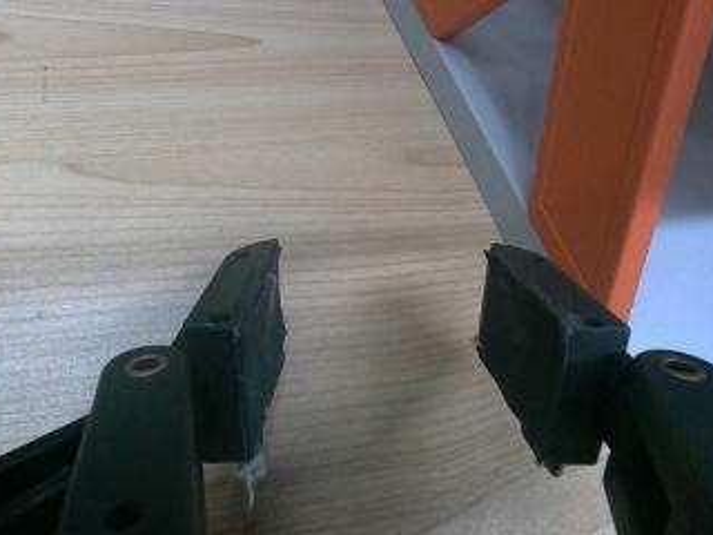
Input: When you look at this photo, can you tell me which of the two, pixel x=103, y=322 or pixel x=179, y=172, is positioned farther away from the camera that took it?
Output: pixel x=179, y=172
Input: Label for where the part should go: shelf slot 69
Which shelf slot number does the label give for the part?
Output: Slot 69
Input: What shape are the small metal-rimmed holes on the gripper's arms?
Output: Round
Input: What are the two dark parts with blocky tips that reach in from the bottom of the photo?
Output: They are the fingers of a gripper.
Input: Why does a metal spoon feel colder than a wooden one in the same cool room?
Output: Metal conducts heat away from your hand faster than wood does.
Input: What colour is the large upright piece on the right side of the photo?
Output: It is orange.
